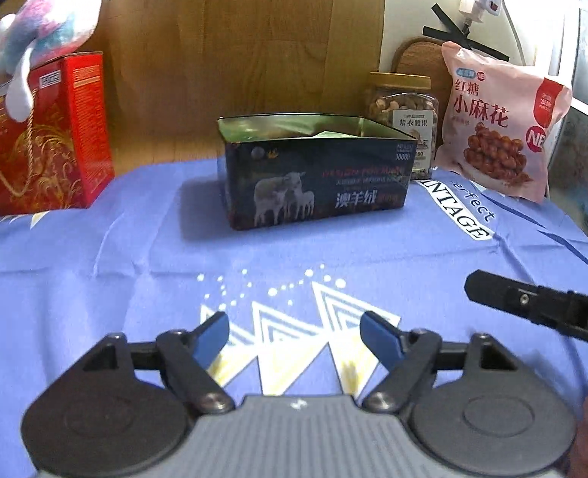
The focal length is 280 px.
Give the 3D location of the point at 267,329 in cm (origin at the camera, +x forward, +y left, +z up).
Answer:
(17.3, 1.7, -5.7)

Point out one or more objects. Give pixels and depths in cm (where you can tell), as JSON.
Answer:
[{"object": "blue cloth", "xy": [140, 256], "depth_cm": 21.4}, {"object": "pastel plush toy", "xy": [41, 32]}]

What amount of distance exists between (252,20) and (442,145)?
0.363m

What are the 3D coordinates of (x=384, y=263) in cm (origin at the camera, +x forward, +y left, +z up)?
(22.7, -7.5, -2.0)

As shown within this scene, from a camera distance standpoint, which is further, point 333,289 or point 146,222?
point 146,222

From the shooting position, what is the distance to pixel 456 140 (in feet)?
1.278

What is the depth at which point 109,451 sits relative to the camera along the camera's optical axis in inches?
1.31

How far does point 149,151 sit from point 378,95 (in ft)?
1.124

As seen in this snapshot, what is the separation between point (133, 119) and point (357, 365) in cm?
42.4

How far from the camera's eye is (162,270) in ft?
0.668

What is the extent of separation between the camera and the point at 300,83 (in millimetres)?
372

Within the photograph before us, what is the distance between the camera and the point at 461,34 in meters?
0.329

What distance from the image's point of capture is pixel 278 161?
23.0cm

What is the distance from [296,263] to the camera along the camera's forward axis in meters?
0.222

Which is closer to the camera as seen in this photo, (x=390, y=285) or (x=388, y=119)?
(x=390, y=285)

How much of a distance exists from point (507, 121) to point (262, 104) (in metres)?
0.372

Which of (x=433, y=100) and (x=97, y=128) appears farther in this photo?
(x=433, y=100)

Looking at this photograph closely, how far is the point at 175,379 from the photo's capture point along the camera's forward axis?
0.212 feet
